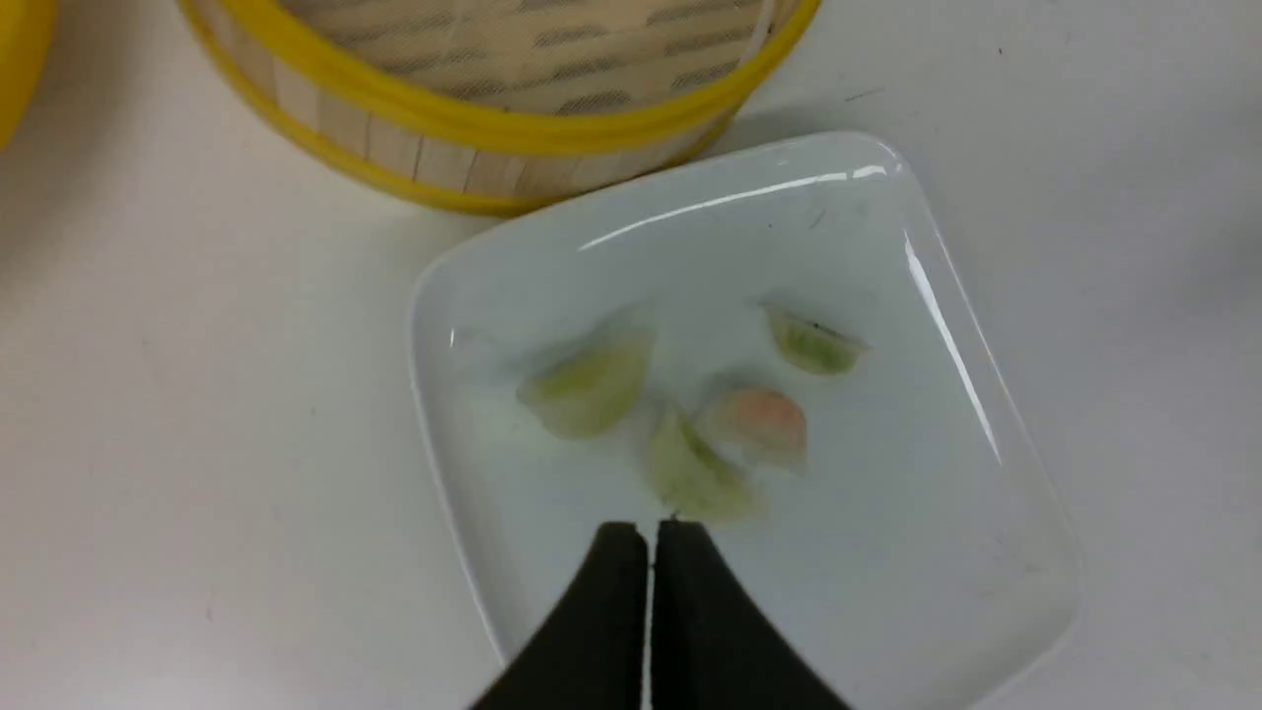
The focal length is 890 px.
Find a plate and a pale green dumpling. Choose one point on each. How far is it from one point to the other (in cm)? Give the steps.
Plate: pixel (904, 560), depth ≈ 37.3 cm
Pale green dumpling: pixel (821, 351), depth ≈ 37.7 cm
Offset in the image plane ≈ 9.4 cm
Depth offset = 37.7 − 37.3 = 0.4 cm
Straight-line distance = √(offset in the image plane² + depth offset²) = √(9.4² + 0.4²) = 9.4 cm
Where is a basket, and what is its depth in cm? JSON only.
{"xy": [493, 106], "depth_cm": 29.1}
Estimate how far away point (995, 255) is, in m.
0.423
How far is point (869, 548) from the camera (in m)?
0.369
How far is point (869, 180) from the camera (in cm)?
40.6
